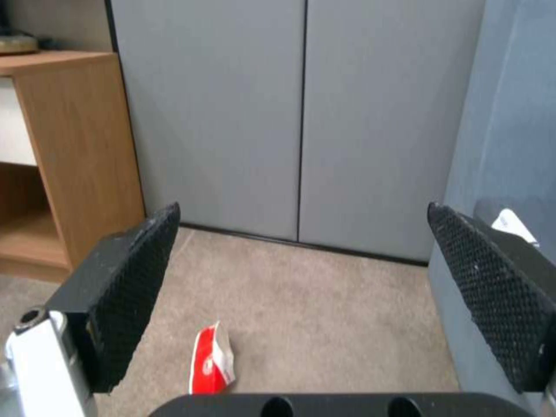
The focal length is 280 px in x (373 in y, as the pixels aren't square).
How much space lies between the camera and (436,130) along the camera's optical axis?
0.690 m

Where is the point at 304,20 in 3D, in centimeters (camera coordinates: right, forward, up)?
(6.5, 68.4, 34.4)

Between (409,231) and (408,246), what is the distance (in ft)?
0.125

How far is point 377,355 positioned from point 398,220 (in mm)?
315

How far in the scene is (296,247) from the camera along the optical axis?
910 mm

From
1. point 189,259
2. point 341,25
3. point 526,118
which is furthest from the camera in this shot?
point 189,259

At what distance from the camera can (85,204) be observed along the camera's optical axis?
0.769 meters

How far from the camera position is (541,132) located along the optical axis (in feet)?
1.598

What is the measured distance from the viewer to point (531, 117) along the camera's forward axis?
484mm

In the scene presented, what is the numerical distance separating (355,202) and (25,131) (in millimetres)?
815

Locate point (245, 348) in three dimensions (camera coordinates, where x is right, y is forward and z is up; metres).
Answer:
(-0.070, 0.619, -0.230)

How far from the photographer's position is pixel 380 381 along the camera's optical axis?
56.3 centimetres

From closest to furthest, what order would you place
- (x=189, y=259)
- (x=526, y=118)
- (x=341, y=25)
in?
(x=526, y=118)
(x=341, y=25)
(x=189, y=259)

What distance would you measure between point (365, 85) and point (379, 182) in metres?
0.202

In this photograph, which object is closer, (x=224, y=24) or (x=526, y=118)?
(x=526, y=118)

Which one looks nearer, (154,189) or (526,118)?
(526,118)

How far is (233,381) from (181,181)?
55.8 centimetres

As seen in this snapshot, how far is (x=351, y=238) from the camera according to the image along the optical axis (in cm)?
86.3

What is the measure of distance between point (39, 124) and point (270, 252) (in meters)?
0.623

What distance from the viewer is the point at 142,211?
3.327ft

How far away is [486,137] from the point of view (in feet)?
1.748

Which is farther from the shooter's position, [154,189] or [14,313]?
[154,189]

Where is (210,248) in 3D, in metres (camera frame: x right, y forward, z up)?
(-0.215, 0.905, -0.096)
